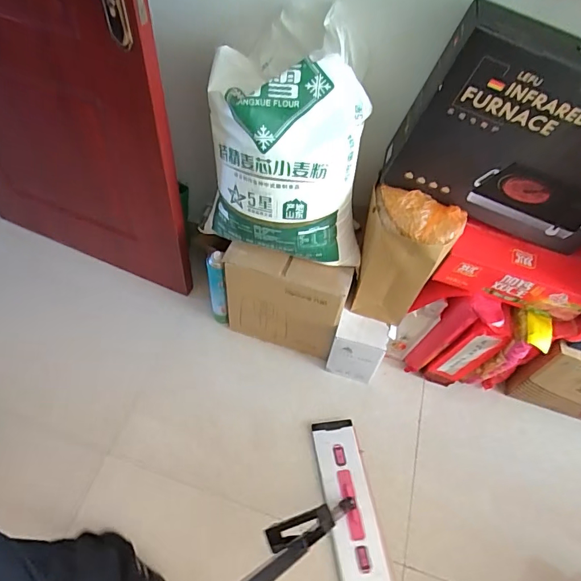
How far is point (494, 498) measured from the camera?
1425 mm

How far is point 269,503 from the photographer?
3.760ft

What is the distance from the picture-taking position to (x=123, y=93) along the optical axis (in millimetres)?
951

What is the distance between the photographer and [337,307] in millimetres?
1168

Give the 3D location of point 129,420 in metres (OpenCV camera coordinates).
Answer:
(-0.470, 0.375, 1.290)

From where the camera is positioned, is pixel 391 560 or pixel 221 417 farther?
pixel 221 417

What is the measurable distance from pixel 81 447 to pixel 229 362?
476mm

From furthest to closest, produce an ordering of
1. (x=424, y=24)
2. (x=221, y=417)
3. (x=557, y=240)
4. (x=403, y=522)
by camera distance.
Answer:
(x=221, y=417) → (x=403, y=522) → (x=557, y=240) → (x=424, y=24)

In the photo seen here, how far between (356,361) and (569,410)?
647mm

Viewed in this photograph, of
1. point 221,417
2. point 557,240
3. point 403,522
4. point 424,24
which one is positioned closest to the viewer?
point 424,24

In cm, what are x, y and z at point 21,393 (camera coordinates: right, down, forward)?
(-81.5, 31.0, 132.1)

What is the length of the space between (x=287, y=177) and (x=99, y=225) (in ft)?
2.372

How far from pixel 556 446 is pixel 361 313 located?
29.34 inches

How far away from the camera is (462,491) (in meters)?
1.355

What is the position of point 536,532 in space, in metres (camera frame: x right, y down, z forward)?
(0.727, 0.715, 1.397)

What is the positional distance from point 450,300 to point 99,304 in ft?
3.982

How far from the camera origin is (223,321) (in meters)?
1.453

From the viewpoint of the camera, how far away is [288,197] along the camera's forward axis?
0.993m

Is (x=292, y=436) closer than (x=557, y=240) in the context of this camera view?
No

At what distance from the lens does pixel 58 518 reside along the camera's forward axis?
1.073 m

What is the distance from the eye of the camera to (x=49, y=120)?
1.126 meters

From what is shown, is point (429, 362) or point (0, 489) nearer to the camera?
point (0, 489)

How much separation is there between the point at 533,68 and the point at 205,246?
3.125ft
